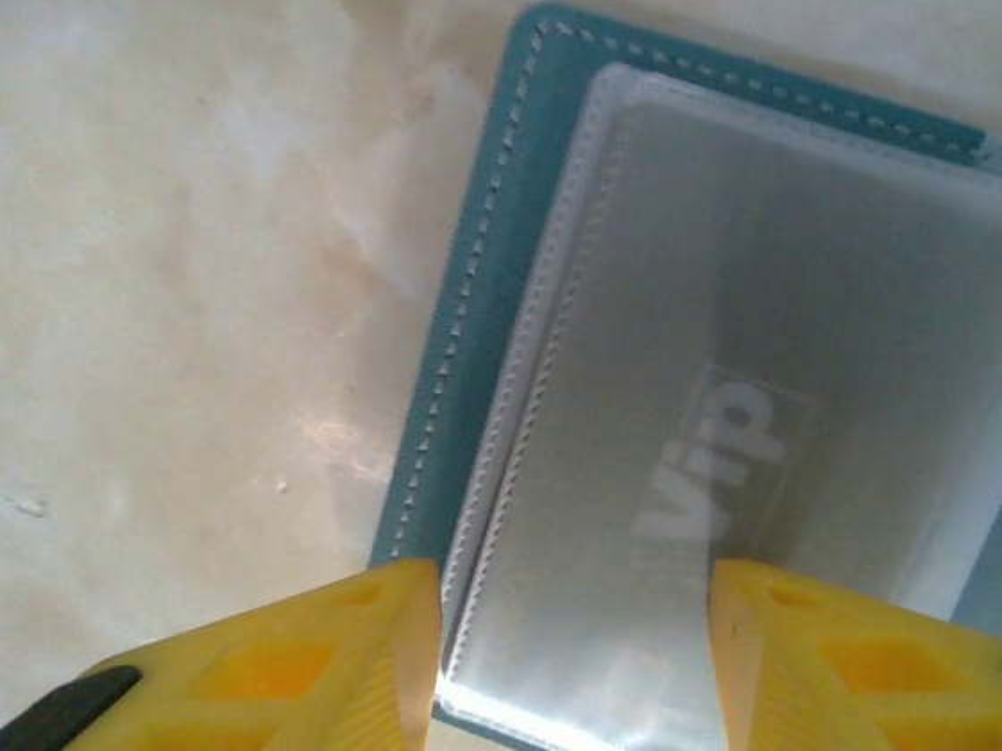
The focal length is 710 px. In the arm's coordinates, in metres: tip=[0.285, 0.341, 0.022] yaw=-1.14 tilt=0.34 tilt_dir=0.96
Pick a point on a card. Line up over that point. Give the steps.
Card: at (716, 465)
Where the gripper would land: (582, 581)
Offset right in the image ≈ 0.018 m
Offset up in the image ≈ 0.017 m
Image right, in the arm's axes = (cos(yaw), sin(yaw)) = (cos(-1.14), sin(-1.14)) = (0.418, -0.909)
Image up, in the arm's axes = (-sin(yaw), cos(yaw)) = (0.909, 0.418)
Move = offset right * image right + offset up * image up = 0.018 * (0.418, -0.909) + 0.017 * (0.909, 0.418) = (0.023, -0.009) m
Goal = tip + move = (0.285, 0.341) + (0.023, -0.009) = (0.308, 0.332) m
Distance to move = sqrt(0.023^2 + (-0.009)^2) = 0.025 m
Lined up already (within 0.02 m)? 0.025 >= 0.02, so no
